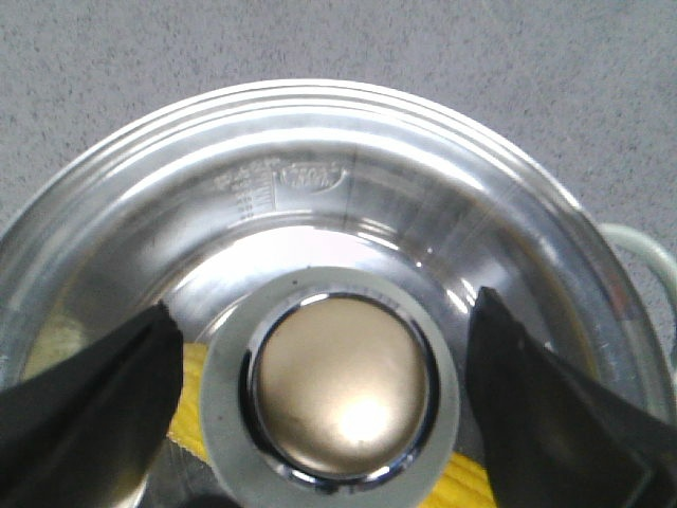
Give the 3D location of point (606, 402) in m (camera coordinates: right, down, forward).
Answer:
(0.040, 0.026, 0.078)

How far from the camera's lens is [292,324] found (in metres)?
0.119

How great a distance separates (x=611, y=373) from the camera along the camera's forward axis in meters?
0.183

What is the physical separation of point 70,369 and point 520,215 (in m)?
0.169

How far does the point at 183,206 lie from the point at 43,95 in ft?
0.689

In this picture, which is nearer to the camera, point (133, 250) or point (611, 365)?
point (611, 365)

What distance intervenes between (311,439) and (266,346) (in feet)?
0.073

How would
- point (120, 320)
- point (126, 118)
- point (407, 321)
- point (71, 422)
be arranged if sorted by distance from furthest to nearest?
1. point (126, 118)
2. point (120, 320)
3. point (407, 321)
4. point (71, 422)

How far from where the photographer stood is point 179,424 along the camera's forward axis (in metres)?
0.208

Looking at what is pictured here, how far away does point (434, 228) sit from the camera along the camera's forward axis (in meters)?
0.232

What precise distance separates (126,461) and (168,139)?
0.129 m

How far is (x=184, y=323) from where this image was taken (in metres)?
0.244

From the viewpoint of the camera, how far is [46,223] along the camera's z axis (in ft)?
0.577

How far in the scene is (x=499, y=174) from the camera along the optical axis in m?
0.204

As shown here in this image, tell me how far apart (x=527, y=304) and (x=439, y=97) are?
0.212m

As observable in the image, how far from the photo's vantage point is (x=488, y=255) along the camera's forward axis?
22.0cm

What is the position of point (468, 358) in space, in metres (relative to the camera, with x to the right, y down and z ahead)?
(0.030, 0.029, 0.119)

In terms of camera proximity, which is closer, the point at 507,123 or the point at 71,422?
the point at 71,422

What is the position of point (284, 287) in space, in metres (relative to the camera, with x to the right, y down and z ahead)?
(-0.014, 0.015, 0.135)

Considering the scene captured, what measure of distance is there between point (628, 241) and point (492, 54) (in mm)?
233

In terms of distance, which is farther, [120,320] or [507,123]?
[507,123]

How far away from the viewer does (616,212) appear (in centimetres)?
35.9

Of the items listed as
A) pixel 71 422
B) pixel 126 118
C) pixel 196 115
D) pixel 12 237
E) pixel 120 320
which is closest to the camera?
pixel 71 422
